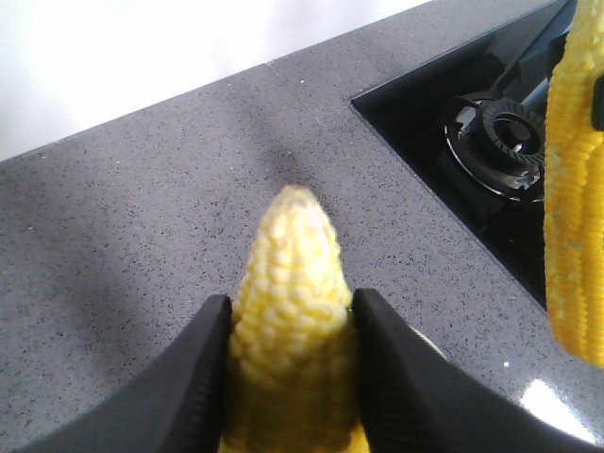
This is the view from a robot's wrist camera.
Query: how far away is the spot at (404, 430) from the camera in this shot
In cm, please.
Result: The spot at (404, 430) has a depth from the camera of 6.2 centimetres.
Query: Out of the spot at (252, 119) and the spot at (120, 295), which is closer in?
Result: Of the spot at (252, 119) and the spot at (120, 295), the shallower in depth is the spot at (120, 295).
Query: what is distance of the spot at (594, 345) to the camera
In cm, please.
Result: Looking through the camera, the spot at (594, 345) is about 23.0 centimetres away.
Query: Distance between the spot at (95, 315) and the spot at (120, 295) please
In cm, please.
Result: The spot at (120, 295) lies at a distance from the spot at (95, 315) of about 2.5 centimetres.
